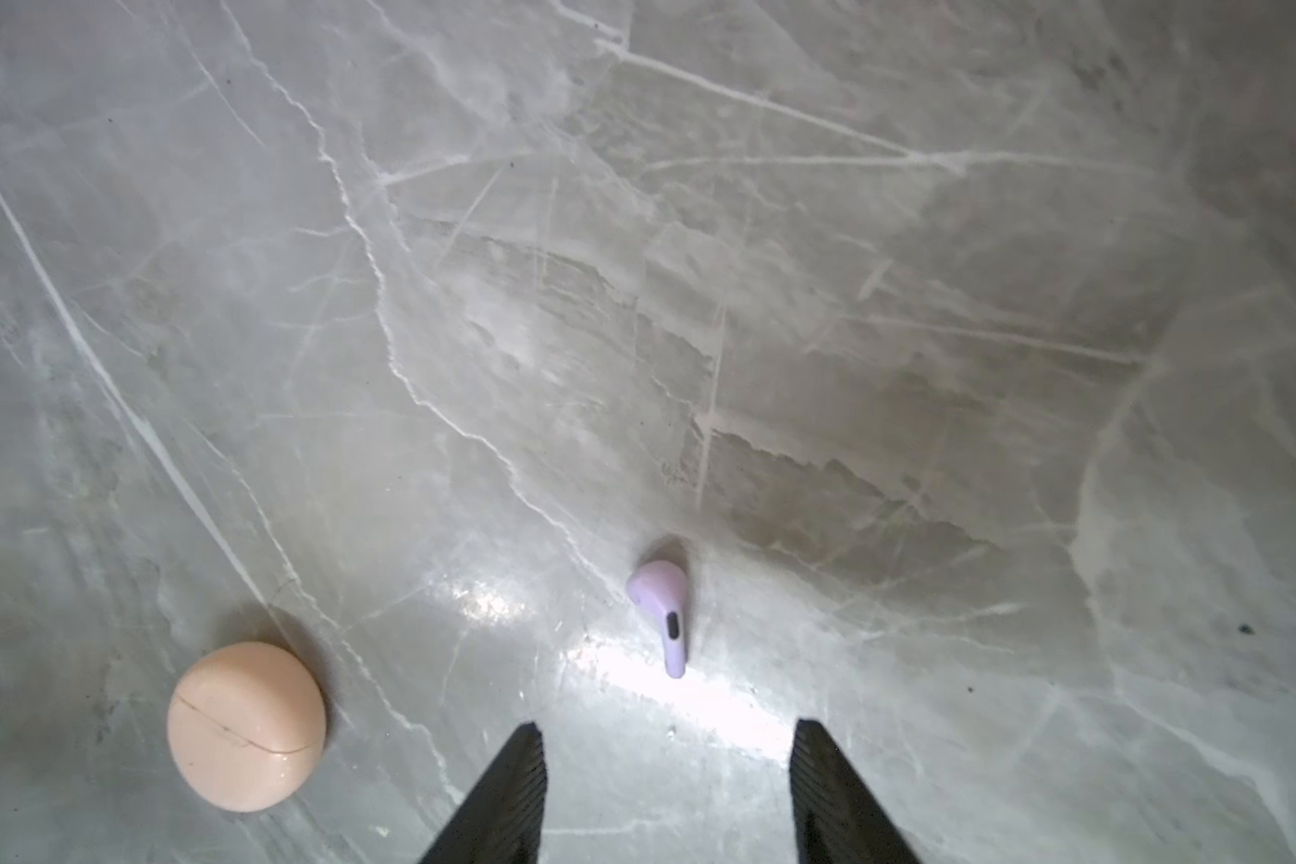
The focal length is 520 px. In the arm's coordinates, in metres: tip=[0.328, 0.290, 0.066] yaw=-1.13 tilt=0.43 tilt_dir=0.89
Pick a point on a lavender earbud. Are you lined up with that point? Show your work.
Lavender earbud: at (658, 584)
Going straight down, the gripper lands at: (698, 632)
Error right in the picture ≈ -0.010 m
Error up in the picture ≈ 0.014 m
Picture right, in the arm's axes = (cos(yaw), sin(yaw)) = (cos(-1.13), sin(-1.13)) = (0.427, -0.904)
Picture up, in the arm's axes = (-sin(yaw), cos(yaw)) = (0.904, 0.427)
Move = error right · picture right + error up · picture up = -0.010 · (0.427, -0.904) + 0.014 · (0.904, 0.427) = (0.008, 0.015) m
Goal = tip + move = (0.328, 0.290) + (0.008, 0.015) = (0.336, 0.305) m
Distance to move = √(0.008² + 0.015²) = 0.017 m
Lined up (within 0.02 m)? 0.017 < 0.02, so yes
